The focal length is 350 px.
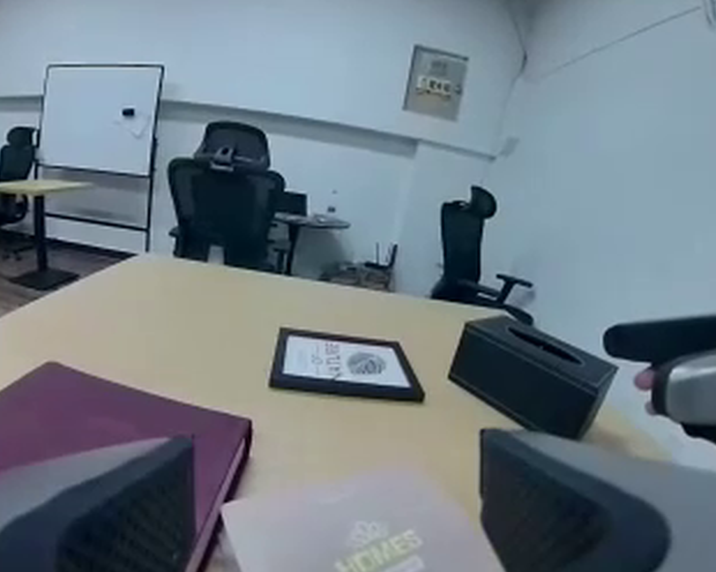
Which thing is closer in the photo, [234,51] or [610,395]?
[610,395]

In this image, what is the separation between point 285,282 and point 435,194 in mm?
2233

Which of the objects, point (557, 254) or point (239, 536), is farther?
point (557, 254)

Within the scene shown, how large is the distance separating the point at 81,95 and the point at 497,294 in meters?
3.43

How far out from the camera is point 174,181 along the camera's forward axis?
1354 mm

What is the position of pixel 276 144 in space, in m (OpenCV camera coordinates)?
(-0.656, -1.145, 2.617)

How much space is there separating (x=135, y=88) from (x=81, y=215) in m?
1.28

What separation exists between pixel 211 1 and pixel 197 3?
120 millimetres

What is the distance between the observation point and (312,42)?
233.3 cm

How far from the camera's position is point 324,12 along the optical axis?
226.2 centimetres

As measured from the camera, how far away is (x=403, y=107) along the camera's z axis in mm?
2527

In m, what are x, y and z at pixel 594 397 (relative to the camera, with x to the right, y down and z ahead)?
(0.277, 0.133, 0.359)

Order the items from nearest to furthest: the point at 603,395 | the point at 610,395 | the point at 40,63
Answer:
1. the point at 603,395
2. the point at 610,395
3. the point at 40,63

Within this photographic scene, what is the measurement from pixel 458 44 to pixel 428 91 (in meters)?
0.47

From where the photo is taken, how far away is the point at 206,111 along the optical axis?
97.79 inches

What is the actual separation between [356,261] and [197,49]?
221.8 cm

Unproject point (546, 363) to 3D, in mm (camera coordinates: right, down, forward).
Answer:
(235, 98, 405)

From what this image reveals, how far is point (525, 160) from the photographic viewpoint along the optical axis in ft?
7.67

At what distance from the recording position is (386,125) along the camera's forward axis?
2.56 meters

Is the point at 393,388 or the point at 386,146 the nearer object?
the point at 393,388

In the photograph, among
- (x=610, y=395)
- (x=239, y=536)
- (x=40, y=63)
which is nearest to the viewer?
(x=239, y=536)

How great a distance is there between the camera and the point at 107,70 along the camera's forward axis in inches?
83.09

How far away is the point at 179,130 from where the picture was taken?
250.6cm
